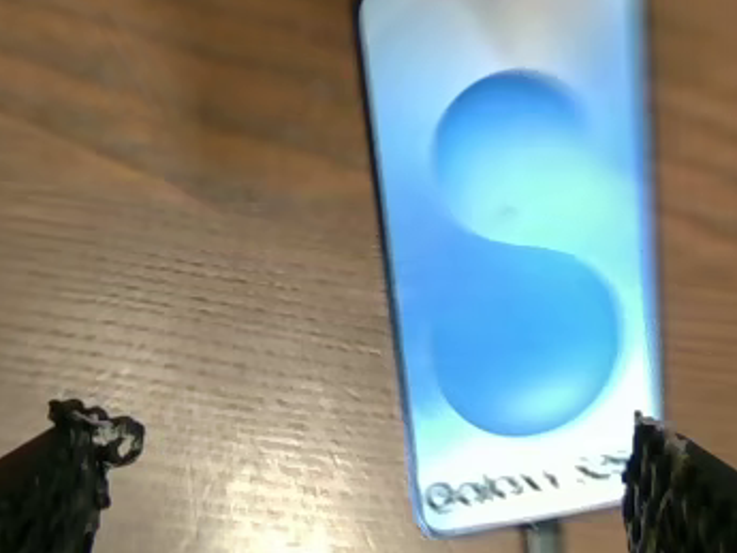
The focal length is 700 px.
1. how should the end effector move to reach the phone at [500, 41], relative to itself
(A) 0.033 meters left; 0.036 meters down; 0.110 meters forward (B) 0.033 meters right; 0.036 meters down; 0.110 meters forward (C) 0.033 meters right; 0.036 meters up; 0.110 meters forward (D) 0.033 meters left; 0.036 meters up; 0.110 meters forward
C
